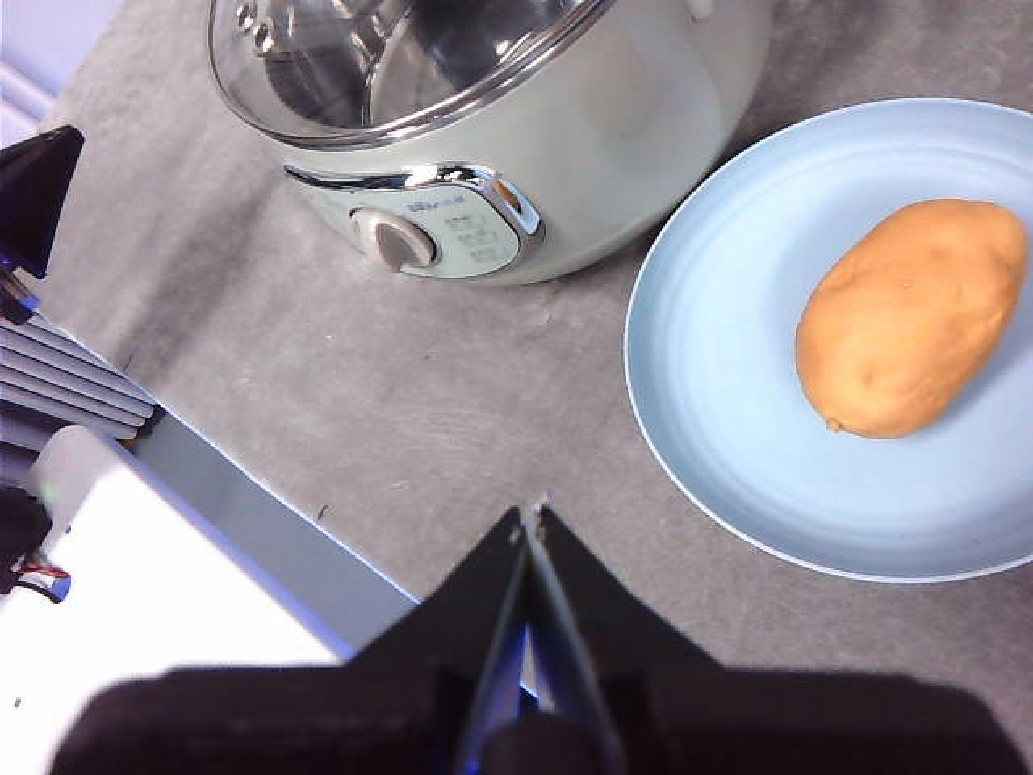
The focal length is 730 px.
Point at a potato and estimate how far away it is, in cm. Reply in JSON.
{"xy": [912, 315], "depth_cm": 24.4}
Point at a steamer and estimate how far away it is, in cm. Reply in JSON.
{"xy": [533, 146], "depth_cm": 27.9}
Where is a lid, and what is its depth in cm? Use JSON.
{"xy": [389, 67], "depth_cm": 41.3}
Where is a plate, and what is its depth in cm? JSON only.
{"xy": [727, 420], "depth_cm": 31.4}
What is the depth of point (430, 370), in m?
0.398
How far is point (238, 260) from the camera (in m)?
0.500
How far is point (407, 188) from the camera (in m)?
0.290
